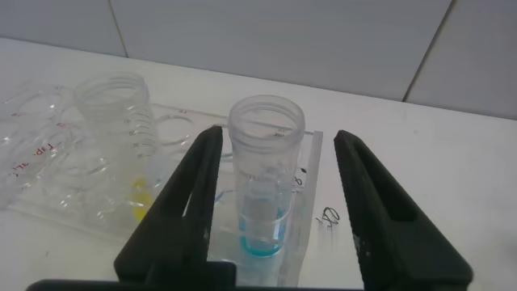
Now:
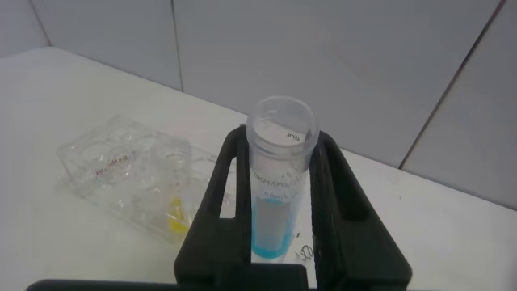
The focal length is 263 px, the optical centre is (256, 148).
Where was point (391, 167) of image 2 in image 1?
[395, 101]
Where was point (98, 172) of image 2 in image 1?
[16, 168]
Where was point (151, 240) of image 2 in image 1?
[114, 244]
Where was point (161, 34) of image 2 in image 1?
out of view
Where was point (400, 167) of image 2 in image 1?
[404, 100]
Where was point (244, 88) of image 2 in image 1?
[205, 33]
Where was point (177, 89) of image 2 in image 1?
[119, 52]
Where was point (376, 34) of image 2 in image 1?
out of view
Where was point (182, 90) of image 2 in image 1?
[127, 55]
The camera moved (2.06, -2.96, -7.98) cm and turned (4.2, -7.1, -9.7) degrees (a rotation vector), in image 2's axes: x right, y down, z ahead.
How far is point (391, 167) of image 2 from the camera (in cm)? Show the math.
Match in image 1: (395, 101)
Lens distortion: small
Corrected for the turn = (395, 101) rotated by (-4.2, 7.1, 9.7) degrees = (443, 146)
Parallax in x = 443 - 391 = 52 px
Pixels from centre = 443 - 256 = 187 px
Depth = (focal length * move right - pixels from centre * move ahead) / parallax = (263 * 2.06 - 187 * (-7.98)) / 52 = (541.78 - (-1492.26)) / 52 = 2034.04 / 52 = 39.1 cm
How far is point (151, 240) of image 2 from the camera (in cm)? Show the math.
Match in image 1: (114, 244)
Lens distortion: small
Corrected for the turn = (114, 244) rotated by (-4.2, 7.1, 9.7) degrees = (136, 238)
Parallax in x = 136 - 151 = -15 px
Pixels from centre = 136 - 256 = -120 px
Depth = (focal length * move right - pixels from centre * move ahead) / parallax = (263 * 2.06 - (-120) * (-7.98)) / (-15) = (541.78 - 957.6) / (-15) = -415.82 / (-15) = 27.7 cm
